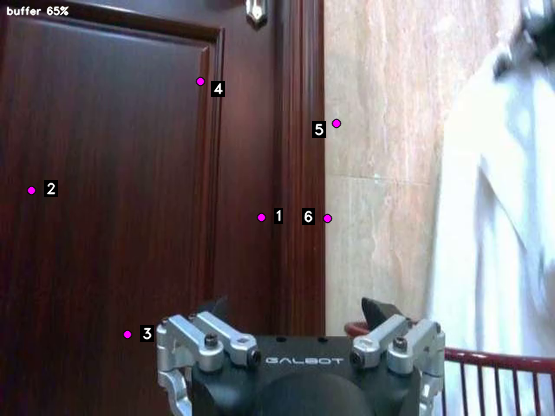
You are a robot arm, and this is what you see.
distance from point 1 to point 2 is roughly 0.404 m
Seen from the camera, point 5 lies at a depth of 0.529 m.
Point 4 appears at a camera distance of 0.580 m.
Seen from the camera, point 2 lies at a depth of 0.495 m.
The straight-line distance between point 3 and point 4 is 0.386 m.
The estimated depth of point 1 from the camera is 0.569 m.
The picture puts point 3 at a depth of 0.499 m.
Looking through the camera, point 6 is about 0.503 m away.
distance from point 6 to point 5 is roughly 0.137 m
